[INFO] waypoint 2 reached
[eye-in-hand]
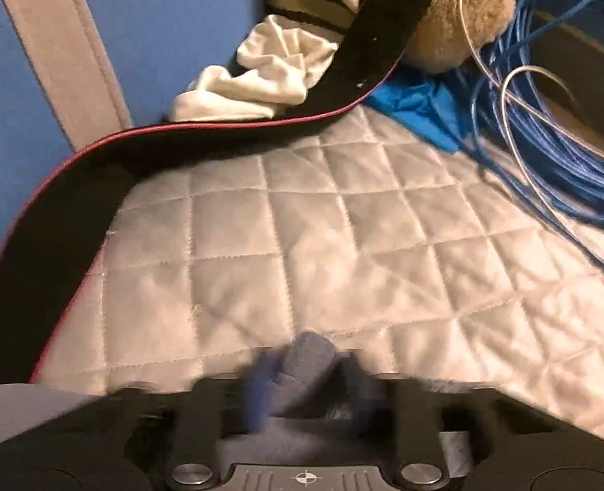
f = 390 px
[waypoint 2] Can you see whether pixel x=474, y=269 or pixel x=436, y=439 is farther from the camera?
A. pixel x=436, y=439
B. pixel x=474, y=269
B. pixel x=474, y=269

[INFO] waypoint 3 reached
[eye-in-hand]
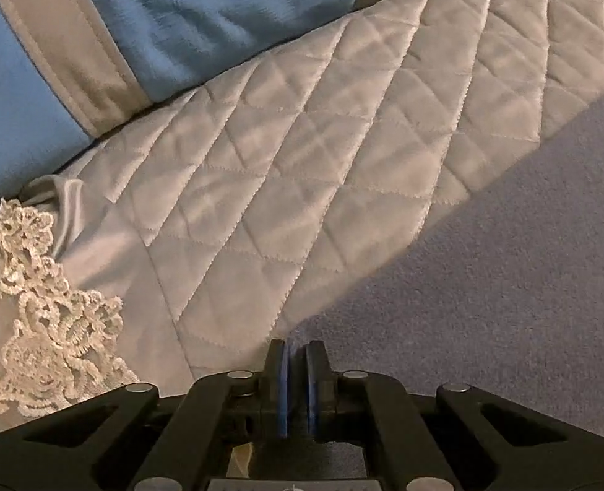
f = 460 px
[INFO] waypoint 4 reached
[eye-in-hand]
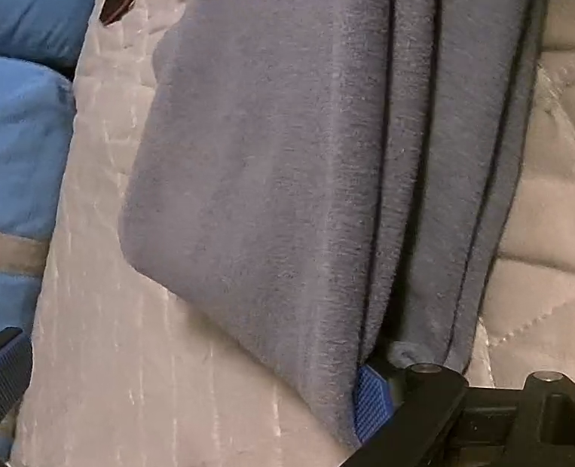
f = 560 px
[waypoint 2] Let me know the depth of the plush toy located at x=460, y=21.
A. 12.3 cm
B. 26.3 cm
B. 26.3 cm

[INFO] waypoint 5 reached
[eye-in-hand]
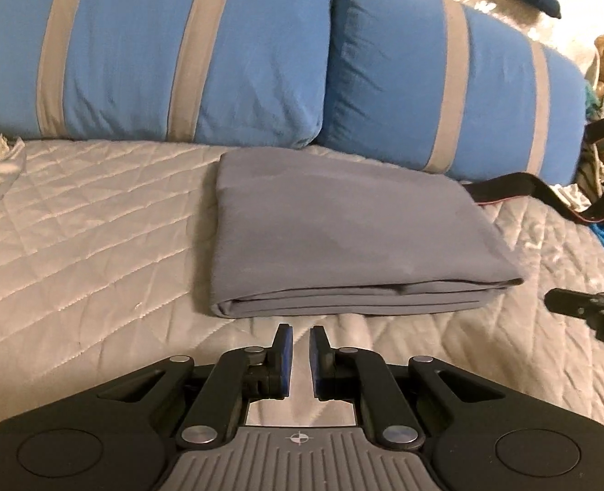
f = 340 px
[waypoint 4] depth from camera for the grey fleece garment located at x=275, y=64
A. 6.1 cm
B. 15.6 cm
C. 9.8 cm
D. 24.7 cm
B. 15.6 cm

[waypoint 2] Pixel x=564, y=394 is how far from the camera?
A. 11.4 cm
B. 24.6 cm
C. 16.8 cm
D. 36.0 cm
C. 16.8 cm

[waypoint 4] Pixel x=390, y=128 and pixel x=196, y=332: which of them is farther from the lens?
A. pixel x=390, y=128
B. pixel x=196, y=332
B. pixel x=196, y=332

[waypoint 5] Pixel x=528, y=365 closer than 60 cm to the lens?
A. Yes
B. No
A. Yes

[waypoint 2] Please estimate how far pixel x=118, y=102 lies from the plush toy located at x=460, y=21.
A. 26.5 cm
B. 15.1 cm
A. 26.5 cm

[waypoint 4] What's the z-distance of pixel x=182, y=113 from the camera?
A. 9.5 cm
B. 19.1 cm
B. 19.1 cm

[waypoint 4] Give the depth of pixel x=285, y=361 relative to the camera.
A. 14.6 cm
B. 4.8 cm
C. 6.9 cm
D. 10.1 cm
A. 14.6 cm

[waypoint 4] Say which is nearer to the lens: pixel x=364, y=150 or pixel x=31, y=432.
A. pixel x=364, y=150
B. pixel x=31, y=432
A. pixel x=364, y=150

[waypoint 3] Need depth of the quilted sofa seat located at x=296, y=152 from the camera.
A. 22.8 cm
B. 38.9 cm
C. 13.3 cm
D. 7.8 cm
A. 22.8 cm

